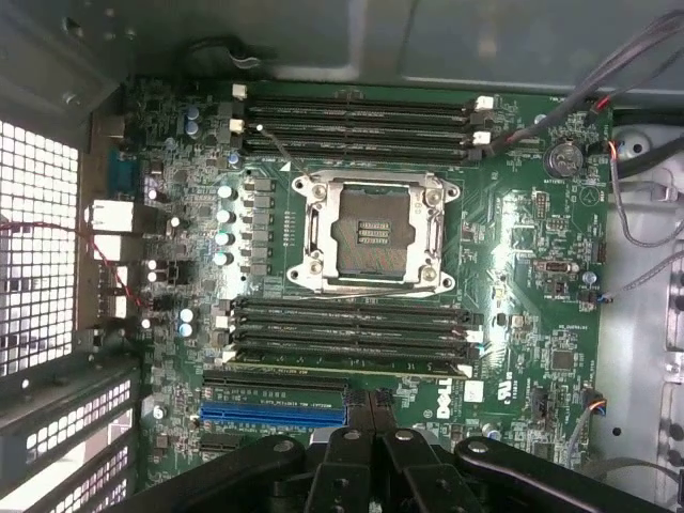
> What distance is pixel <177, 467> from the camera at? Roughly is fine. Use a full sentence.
The z-distance from the camera to pixel <177, 467> is 0.27 metres.
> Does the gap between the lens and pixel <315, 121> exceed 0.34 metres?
No
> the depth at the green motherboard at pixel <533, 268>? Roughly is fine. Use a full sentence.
The camera is separated from the green motherboard at pixel <533, 268> by 0.26 metres.
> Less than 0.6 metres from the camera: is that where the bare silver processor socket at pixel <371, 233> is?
Yes
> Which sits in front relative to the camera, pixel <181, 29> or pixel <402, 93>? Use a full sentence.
Of the two, pixel <181, 29> and pixel <402, 93>, the one nearest the camera is pixel <181, 29>.
